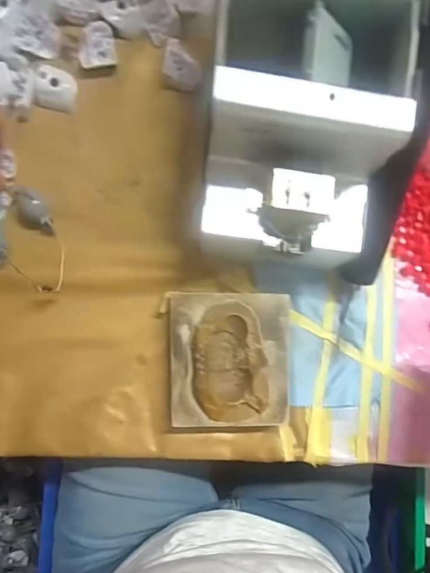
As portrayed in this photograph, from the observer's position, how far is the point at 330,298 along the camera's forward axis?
1.340 feet

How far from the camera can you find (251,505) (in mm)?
477

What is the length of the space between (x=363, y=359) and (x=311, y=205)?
16.5 cm

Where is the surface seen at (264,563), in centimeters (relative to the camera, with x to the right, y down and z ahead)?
(4.0, 22.4, 31.0)

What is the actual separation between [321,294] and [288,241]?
0.088m

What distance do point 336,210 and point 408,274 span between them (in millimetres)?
123

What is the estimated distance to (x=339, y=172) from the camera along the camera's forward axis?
34.8 centimetres

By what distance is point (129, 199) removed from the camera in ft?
1.381

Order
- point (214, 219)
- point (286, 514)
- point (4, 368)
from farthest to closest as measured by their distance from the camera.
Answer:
point (286, 514)
point (4, 368)
point (214, 219)

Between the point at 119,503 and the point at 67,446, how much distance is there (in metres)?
0.099

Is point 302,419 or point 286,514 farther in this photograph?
point 286,514

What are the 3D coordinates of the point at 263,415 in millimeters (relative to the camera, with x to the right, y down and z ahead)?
(43, 116, 365)

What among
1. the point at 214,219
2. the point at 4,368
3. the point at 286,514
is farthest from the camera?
the point at 286,514

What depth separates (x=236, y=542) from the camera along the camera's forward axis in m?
0.355

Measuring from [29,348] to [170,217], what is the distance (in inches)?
6.71

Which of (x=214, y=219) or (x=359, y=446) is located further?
(x=359, y=446)

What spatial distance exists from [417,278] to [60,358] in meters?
0.342

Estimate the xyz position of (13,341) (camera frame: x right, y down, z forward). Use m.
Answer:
(-0.174, 0.052, 0.386)

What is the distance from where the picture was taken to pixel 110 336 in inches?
15.46

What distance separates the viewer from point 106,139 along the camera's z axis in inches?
16.84

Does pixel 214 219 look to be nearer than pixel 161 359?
Yes

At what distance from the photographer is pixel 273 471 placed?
0.523 metres

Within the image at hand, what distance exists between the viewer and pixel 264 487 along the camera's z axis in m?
0.519
